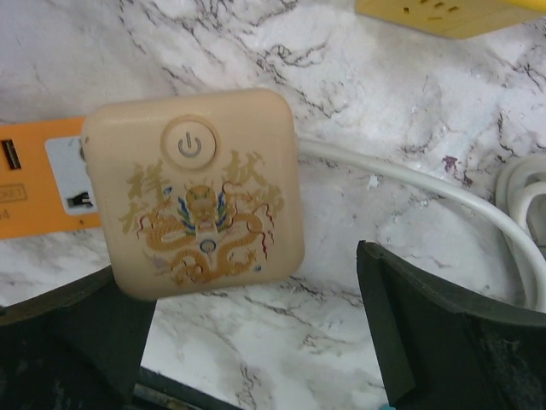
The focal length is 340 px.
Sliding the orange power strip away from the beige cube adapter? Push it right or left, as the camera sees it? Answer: Left
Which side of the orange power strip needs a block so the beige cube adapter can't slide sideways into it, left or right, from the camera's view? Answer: Right
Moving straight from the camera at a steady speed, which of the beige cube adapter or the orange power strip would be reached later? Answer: The orange power strip
